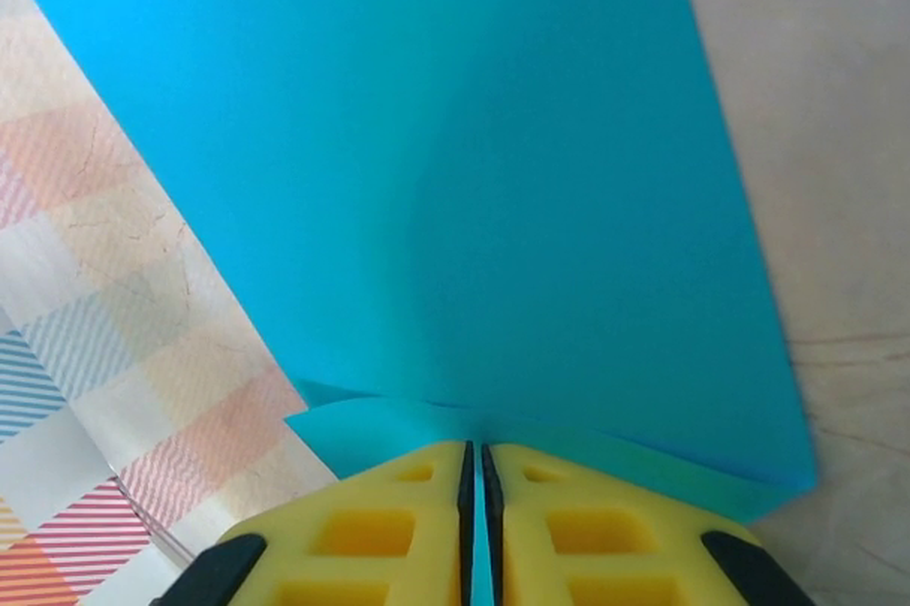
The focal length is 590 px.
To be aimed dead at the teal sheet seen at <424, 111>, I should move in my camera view up.
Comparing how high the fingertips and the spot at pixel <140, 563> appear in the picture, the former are higher.
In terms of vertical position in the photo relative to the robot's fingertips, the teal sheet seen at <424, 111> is further up.
